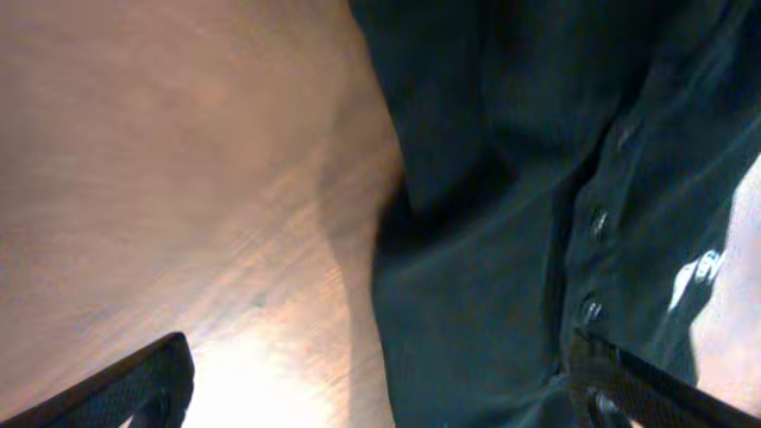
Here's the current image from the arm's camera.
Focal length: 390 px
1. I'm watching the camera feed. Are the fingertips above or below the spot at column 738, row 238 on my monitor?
below
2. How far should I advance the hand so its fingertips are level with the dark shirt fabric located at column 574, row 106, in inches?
4.0
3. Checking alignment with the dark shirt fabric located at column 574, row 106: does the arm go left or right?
right
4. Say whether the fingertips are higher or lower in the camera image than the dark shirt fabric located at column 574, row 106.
lower
